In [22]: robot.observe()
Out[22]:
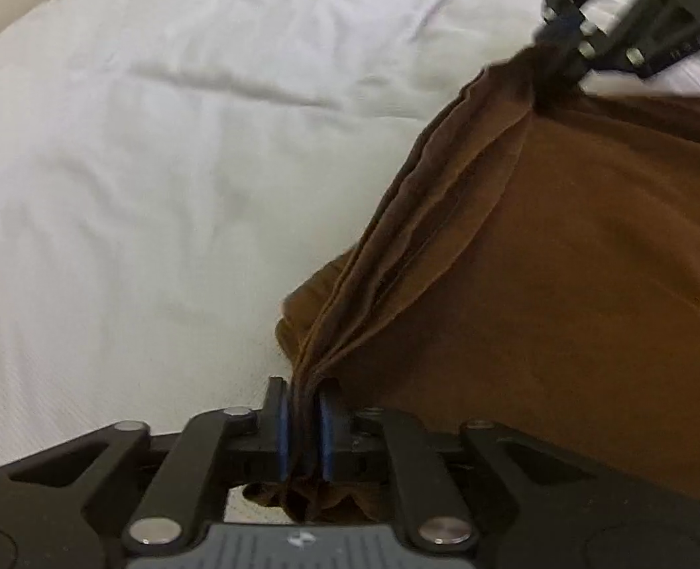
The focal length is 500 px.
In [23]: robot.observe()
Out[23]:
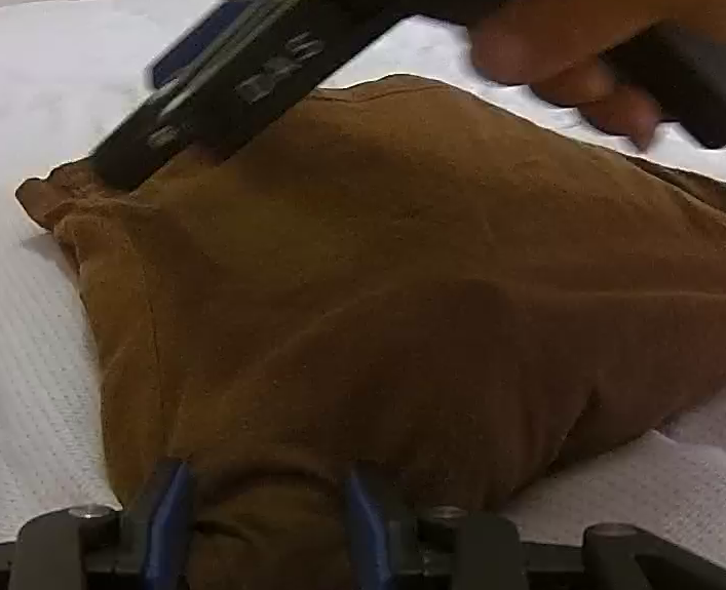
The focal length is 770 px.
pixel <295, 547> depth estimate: 15 cm.
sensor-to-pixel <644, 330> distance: 19 cm.
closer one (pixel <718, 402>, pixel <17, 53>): Pixel <718, 402>.
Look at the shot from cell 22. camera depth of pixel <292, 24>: 46 cm.
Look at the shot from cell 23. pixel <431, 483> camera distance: 17 cm.
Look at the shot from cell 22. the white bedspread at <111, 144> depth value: 37 cm.
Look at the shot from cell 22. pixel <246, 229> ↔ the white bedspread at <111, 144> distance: 19 cm.
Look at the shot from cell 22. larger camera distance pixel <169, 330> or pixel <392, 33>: Pixel <392, 33>.
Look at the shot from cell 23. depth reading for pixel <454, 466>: 17 cm.
